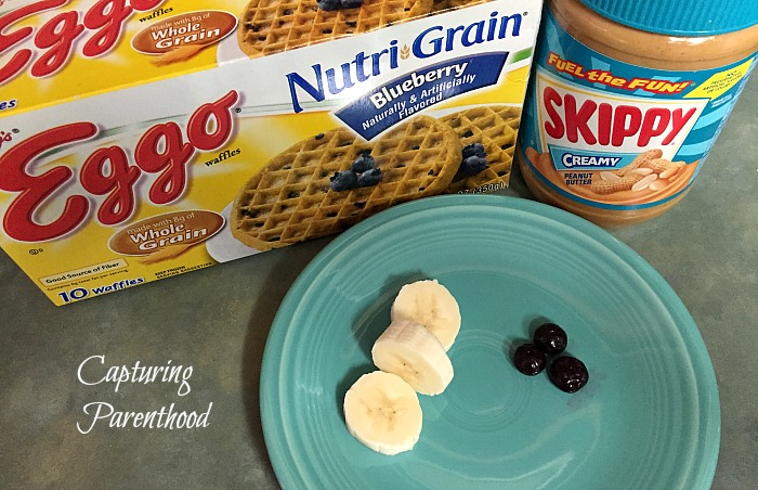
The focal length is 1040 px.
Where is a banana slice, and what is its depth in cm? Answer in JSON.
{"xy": [383, 413], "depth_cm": 39.4}
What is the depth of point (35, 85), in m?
0.370
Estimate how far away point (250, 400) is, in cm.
42.0
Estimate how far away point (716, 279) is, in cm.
44.8
